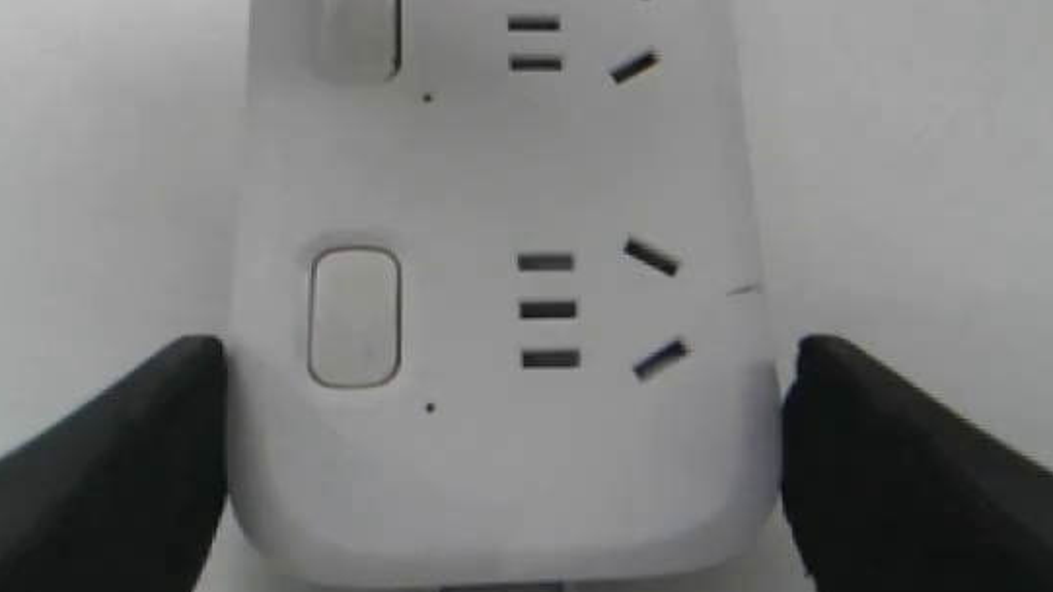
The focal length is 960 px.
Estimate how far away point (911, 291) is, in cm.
16.2
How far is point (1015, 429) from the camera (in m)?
0.156
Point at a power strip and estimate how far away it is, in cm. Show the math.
Pixel: (505, 378)
Endpoints: (244, 175), (748, 175)
Apparent span = 748 − 244 = 504 px
True span ≈ 7.1 cm
Depth = focal length × true span / apparent span = 960 × 7.1 / 504 = 13.5 cm
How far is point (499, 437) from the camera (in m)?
0.120
